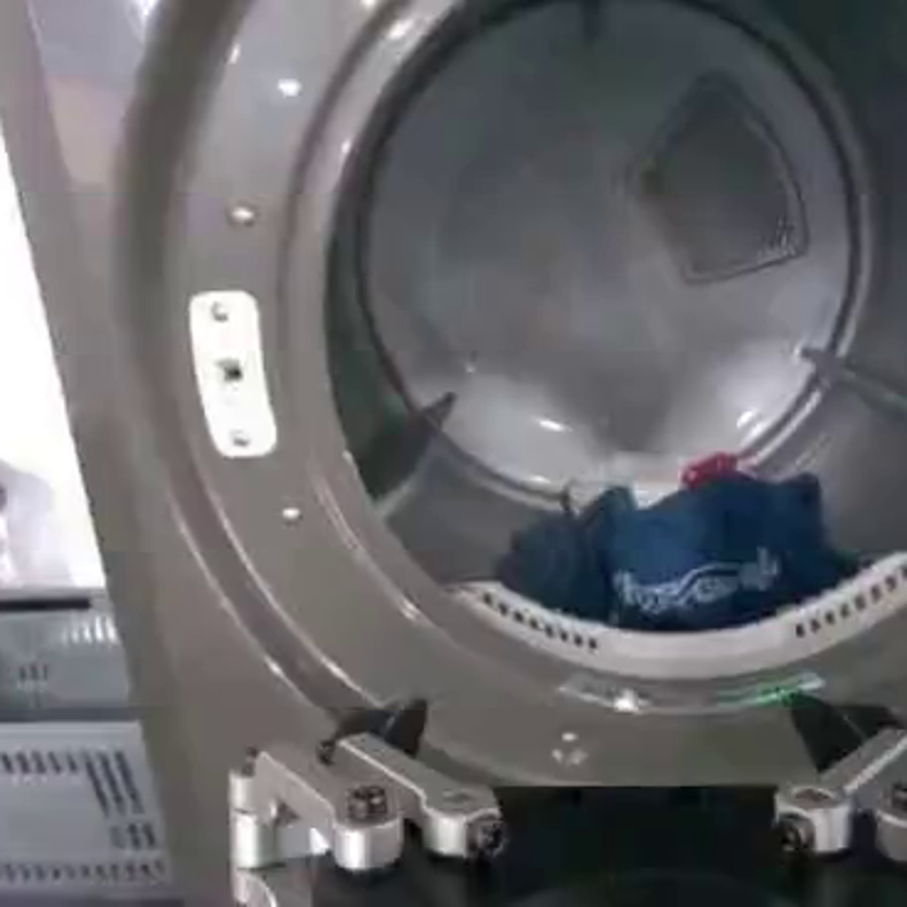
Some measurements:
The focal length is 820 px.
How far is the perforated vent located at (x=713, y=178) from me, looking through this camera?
Approx. 5 inches.
